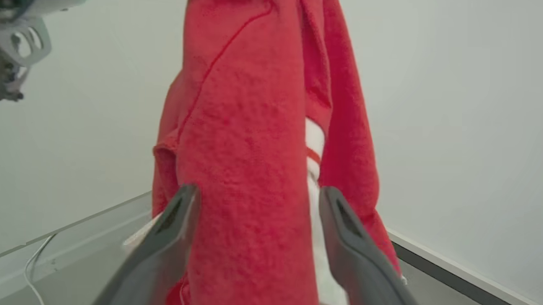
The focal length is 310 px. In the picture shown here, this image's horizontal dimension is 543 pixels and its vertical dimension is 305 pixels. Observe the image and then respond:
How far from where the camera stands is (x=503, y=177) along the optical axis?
1.895 ft

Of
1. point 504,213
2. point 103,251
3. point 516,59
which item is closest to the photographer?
point 516,59

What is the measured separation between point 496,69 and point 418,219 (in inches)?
14.38

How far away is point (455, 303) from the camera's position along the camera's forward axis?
2.098 feet

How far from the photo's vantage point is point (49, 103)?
563mm

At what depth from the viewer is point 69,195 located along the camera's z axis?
0.642 meters

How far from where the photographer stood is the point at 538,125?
1.695 ft

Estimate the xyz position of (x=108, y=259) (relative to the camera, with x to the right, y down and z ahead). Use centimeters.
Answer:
(-38.1, 24.9, 67.4)

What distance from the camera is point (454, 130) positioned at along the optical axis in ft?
2.042

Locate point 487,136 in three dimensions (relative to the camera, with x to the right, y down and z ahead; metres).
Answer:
(0.409, -0.031, 0.580)

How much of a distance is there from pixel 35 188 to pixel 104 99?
0.230m

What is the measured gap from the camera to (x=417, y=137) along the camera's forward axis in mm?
679

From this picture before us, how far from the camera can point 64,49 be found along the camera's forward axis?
21.92 inches

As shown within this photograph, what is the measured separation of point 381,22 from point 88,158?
2.240ft

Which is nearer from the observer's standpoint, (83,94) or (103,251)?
(83,94)

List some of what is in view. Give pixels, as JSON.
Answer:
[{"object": "red jersey", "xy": [251, 113]}]

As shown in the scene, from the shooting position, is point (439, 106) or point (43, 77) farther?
point (439, 106)

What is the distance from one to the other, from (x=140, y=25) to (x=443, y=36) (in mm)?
604
